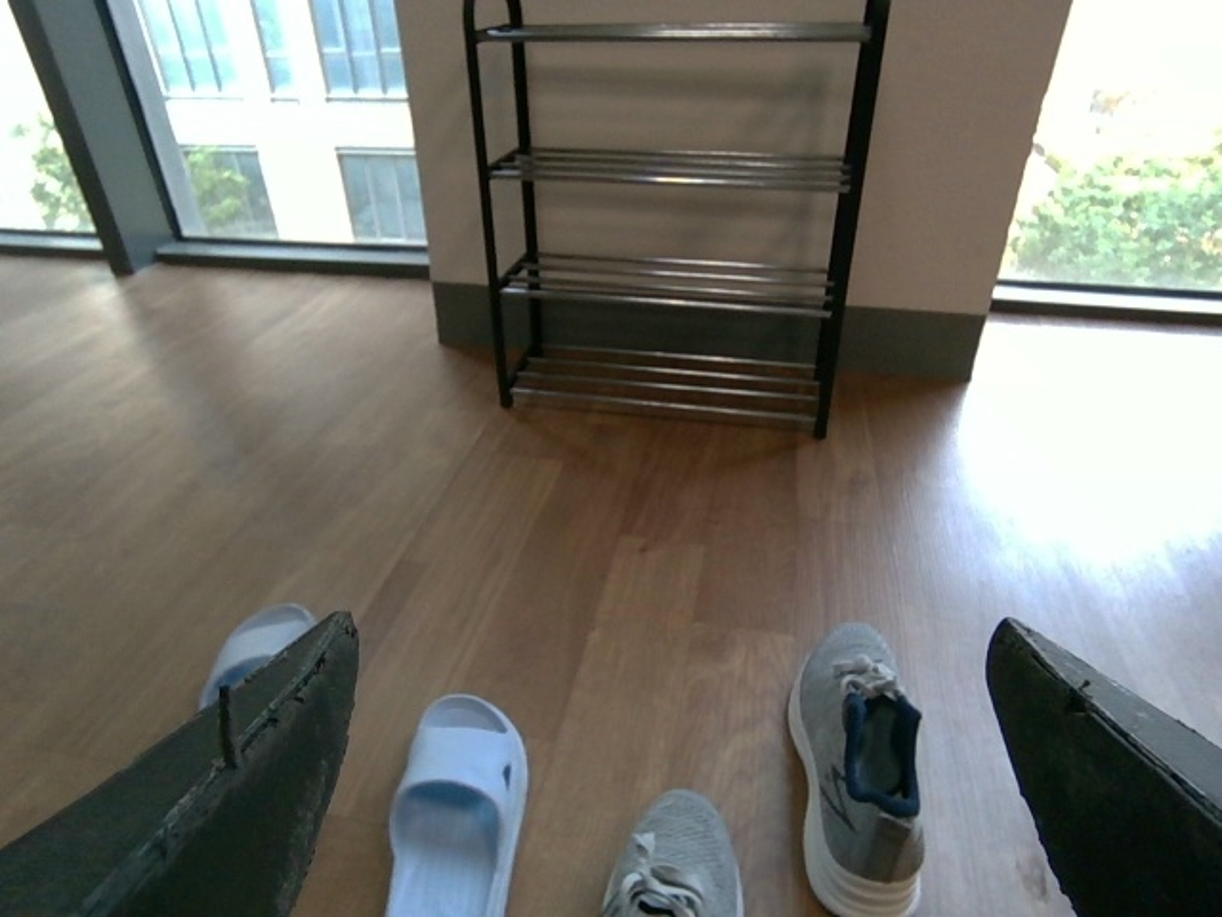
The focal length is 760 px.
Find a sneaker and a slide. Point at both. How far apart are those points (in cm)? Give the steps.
Sneaker: pixel (860, 784), depth ≈ 52.1 cm
Slide: pixel (455, 805), depth ≈ 58.0 cm
Gap in the image plane ≈ 29.4 cm
Depth gap = 58.0 - 52.1 = 5.9 cm
Distance = √(gap in the image plane² + depth gap²) = √(29.4² + 5.9²) = 30.0 cm
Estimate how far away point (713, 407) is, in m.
1.187
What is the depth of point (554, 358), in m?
1.340
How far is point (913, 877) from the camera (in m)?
0.537
